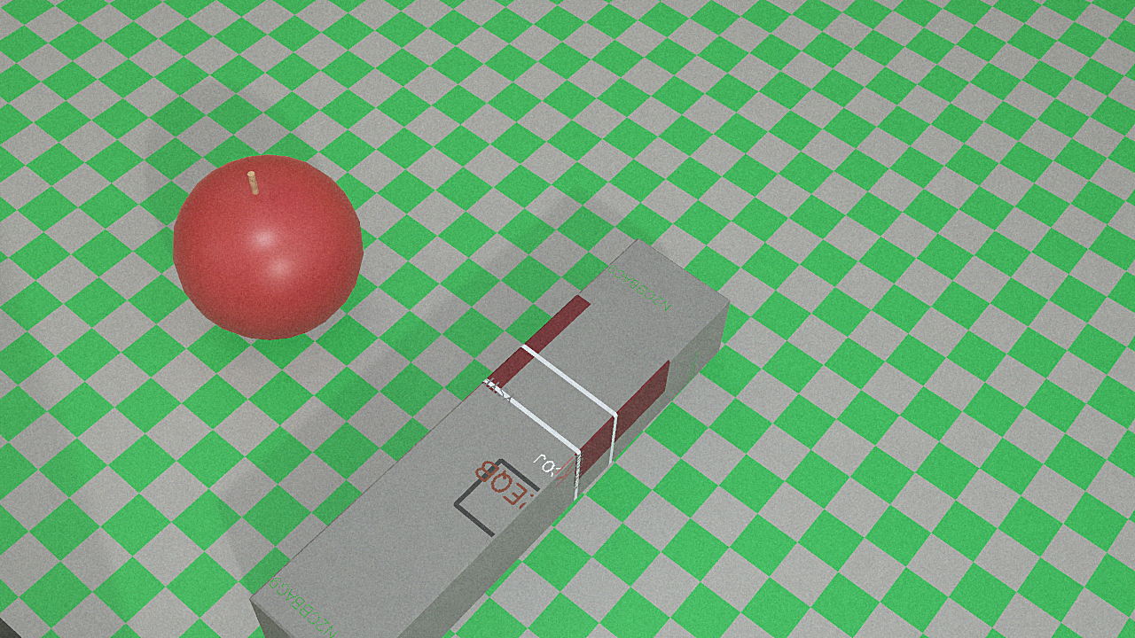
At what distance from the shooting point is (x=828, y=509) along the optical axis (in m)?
0.495

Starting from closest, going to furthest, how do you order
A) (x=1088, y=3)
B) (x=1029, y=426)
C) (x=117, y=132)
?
1. (x=1029, y=426)
2. (x=117, y=132)
3. (x=1088, y=3)

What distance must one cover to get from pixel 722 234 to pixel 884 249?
69 millimetres

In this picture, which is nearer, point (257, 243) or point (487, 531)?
point (487, 531)

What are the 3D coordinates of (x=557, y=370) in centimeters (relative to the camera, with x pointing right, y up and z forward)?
(-0.4, -1.9, 48.3)

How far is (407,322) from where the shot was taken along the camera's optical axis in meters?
0.537

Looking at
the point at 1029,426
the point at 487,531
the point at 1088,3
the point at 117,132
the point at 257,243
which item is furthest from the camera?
the point at 1088,3

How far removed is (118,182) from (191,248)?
108 mm

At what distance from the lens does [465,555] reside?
0.440 metres

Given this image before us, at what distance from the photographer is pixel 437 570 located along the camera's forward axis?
0.437 m

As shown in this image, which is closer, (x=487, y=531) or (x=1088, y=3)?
(x=487, y=531)

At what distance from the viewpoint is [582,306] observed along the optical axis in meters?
0.500

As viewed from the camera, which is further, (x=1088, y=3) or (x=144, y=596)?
(x=1088, y=3)

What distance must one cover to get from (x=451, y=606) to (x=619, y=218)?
196 millimetres

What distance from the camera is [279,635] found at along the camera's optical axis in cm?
43.5

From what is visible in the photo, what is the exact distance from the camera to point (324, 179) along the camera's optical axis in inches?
19.90

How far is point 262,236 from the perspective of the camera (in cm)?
48.1

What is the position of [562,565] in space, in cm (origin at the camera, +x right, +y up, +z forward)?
(-0.2, -8.9, 47.9)

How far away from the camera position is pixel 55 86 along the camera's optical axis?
0.605 m

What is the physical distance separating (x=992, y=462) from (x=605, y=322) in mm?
159

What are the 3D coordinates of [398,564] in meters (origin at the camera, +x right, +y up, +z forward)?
(-0.056, -0.081, 0.438)

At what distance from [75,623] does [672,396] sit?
232 millimetres

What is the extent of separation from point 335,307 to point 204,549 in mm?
102
